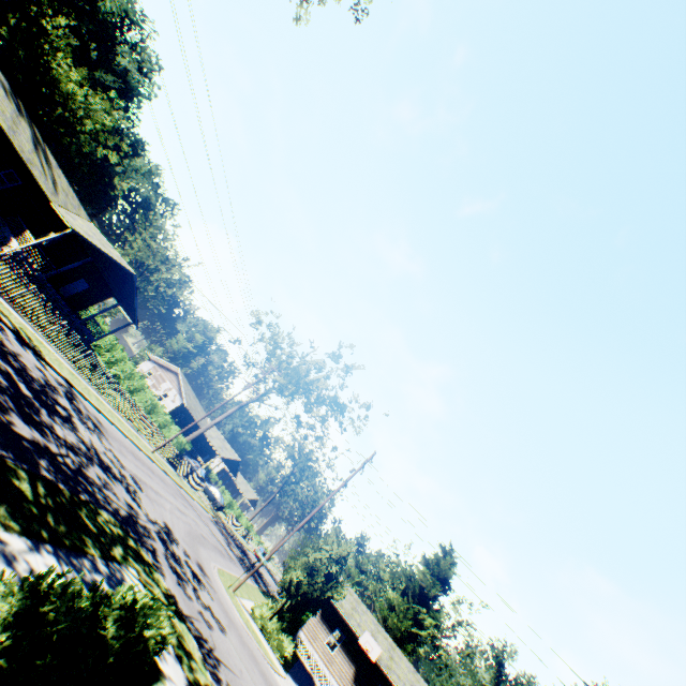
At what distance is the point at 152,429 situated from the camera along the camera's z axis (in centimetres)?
2791

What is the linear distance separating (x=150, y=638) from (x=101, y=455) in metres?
9.63

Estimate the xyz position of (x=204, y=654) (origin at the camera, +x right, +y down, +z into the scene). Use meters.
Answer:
(-4.03, 9.05, 9.97)

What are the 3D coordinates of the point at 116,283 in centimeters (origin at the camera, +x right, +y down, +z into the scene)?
(-1965, -516, 2973)

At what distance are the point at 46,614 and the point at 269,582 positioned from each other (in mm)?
55775

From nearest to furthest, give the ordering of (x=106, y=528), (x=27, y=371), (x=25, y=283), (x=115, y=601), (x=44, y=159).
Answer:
(x=115, y=601) < (x=106, y=528) < (x=27, y=371) < (x=25, y=283) < (x=44, y=159)

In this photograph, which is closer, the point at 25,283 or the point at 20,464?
the point at 20,464

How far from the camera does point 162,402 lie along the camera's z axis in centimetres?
4769

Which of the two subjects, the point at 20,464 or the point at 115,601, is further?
the point at 20,464

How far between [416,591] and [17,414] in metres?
46.1

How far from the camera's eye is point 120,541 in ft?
31.1

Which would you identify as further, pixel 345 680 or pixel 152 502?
pixel 345 680

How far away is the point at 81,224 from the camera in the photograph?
29.0 m

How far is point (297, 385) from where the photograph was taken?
1526 inches

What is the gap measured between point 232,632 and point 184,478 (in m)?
24.4

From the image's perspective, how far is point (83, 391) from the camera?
1775 cm

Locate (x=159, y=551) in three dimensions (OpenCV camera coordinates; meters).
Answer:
(-6.63, 7.52, 12.38)

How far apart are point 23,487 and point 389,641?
37.7m

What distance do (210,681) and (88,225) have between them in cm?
3571

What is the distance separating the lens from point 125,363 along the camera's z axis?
37.7m

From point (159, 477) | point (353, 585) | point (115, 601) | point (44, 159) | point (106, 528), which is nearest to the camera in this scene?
point (115, 601)

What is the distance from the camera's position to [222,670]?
10.5 m

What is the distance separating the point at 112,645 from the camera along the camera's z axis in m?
5.21
